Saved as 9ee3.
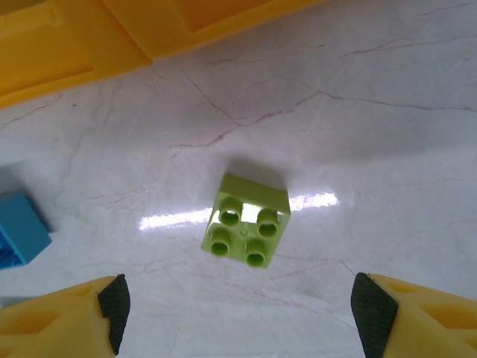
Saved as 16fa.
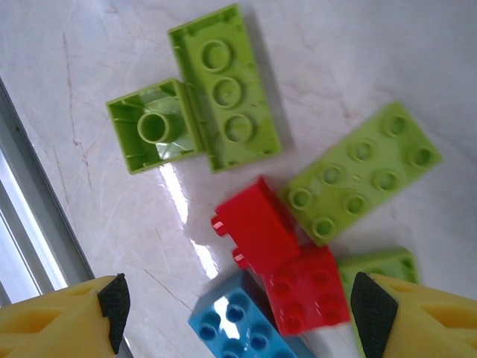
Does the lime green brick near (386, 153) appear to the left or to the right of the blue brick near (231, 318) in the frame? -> right
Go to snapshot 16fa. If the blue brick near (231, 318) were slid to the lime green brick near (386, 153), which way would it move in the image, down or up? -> up
